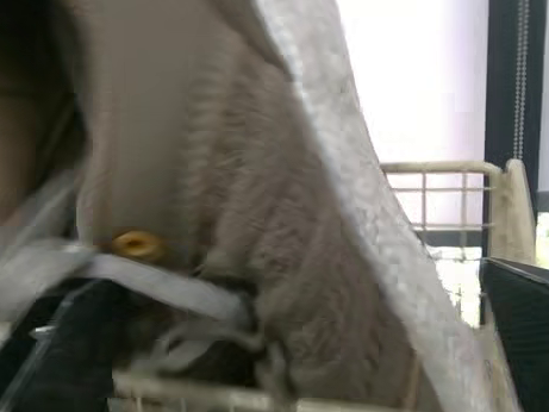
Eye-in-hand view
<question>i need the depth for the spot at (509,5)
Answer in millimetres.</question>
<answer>565 mm</answer>
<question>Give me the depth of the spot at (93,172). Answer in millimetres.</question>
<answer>89 mm</answer>
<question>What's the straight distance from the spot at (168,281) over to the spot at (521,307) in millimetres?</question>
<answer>67 mm</answer>
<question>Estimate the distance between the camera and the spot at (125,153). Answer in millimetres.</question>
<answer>89 mm</answer>
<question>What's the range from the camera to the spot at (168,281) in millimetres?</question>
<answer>90 mm</answer>
